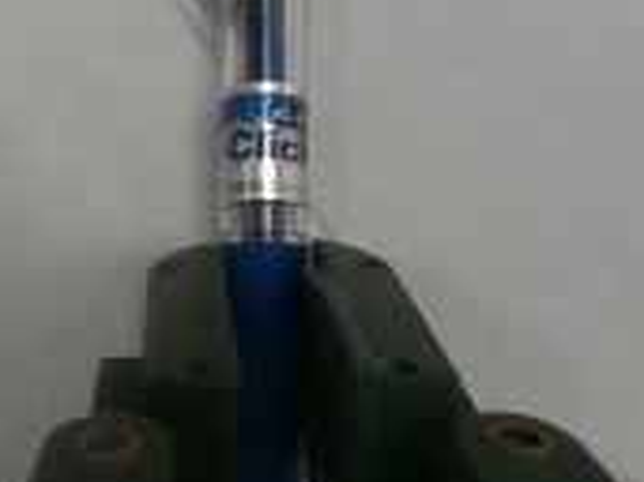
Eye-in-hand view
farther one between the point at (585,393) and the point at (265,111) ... point at (585,393)
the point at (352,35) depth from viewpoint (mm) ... 119
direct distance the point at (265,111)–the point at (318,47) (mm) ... 29
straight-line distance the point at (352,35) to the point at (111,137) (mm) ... 37
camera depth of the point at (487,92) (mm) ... 121
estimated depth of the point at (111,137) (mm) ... 111
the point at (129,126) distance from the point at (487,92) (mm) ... 50
